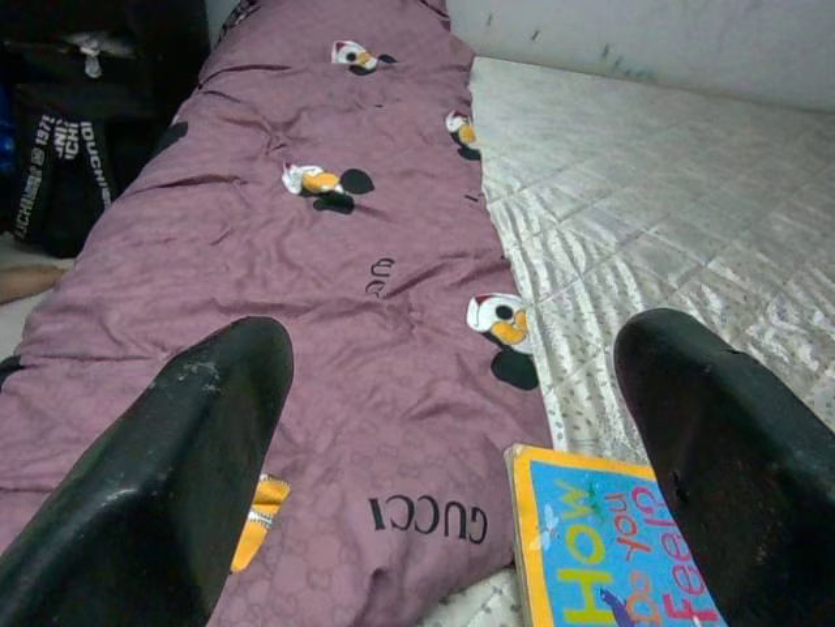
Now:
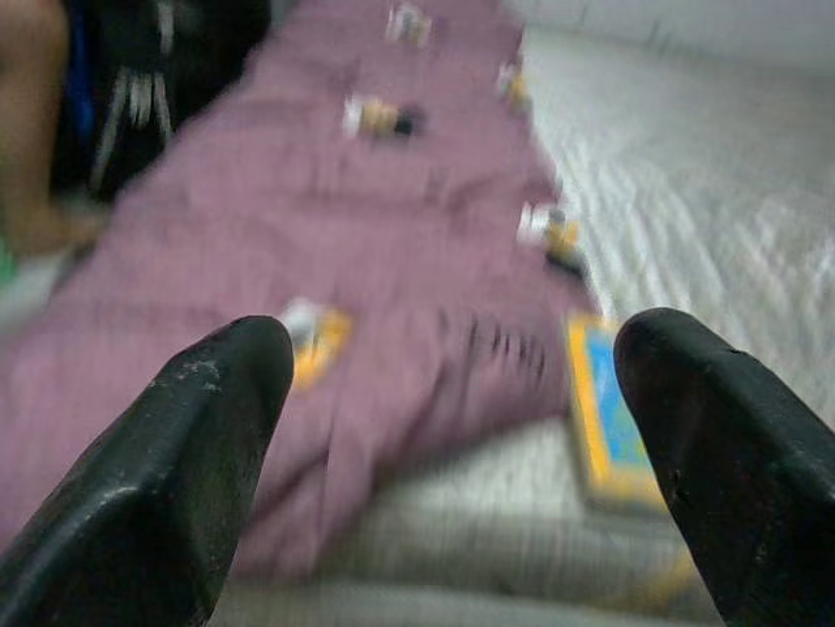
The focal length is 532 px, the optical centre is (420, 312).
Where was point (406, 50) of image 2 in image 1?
[349, 100]
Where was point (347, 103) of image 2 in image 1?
[285, 178]
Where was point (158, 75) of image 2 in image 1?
[86, 124]
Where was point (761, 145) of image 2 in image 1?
[708, 194]
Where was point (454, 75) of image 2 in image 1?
[400, 129]
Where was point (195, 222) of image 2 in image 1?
[114, 356]
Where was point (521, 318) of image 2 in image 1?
[460, 486]
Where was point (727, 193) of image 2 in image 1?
[675, 258]
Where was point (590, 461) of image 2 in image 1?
out of view
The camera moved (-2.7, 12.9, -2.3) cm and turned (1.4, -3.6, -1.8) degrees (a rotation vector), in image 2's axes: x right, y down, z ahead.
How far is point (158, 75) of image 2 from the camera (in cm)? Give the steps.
In image 1: (86, 124)
Lens distortion: small
With the camera's turn undone = (86, 124) rotated by (-1.4, 3.6, 1.8) degrees = (139, 135)
Shift in y = 135 − 75 = 60 px
Pixels from centre = 135 − 312 = -177 px
Depth = (focal length × move down − pixels from centre × move ahead) / shift = (532 × 12.9 − (-177) × (-2.3)) / 60 = (6862.8 − 407.1) / 60 = 6455.7 / 60 = 107.6 cm
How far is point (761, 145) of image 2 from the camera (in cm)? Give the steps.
In image 1: (708, 194)
Lens distortion: small
With the camera's turn undone = (708, 194) rotated by (-1.4, 3.6, 1.8) degrees = (755, 213)
Shift in y = 213 − 145 = 68 px
Pixels from centre = 213 − 312 = -99 px
Depth = (focal length × move down − pixels from centre × move ahead) / shift = (532 × 12.9 − (-99) × (-2.3)) / 68 = (6862.8 − 227.7) / 68 = 6635.1 / 68 = 97.6 cm
